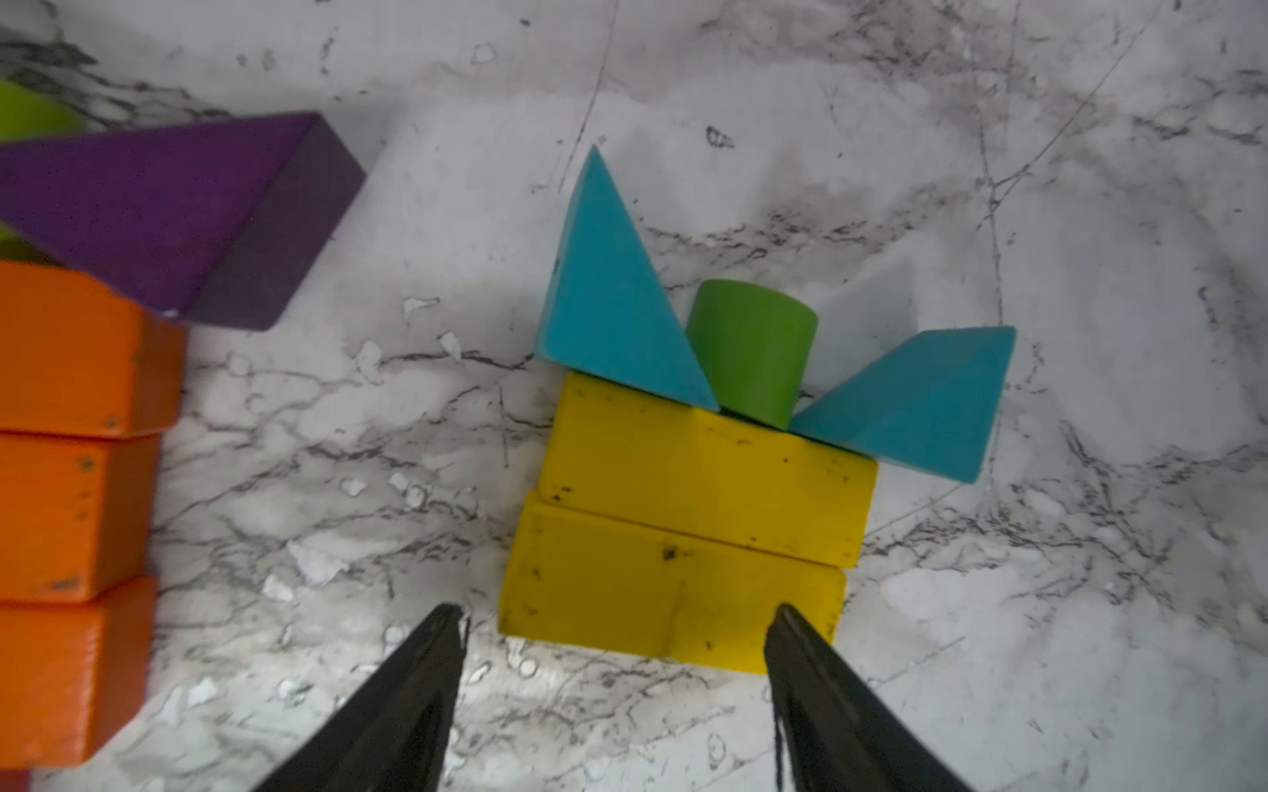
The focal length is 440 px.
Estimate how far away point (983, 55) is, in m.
0.146
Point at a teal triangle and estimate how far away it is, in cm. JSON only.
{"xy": [609, 328], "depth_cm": 9.0}
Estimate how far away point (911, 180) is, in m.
0.141
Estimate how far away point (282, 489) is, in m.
0.103
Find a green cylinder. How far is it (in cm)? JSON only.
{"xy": [750, 328], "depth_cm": 11.2}
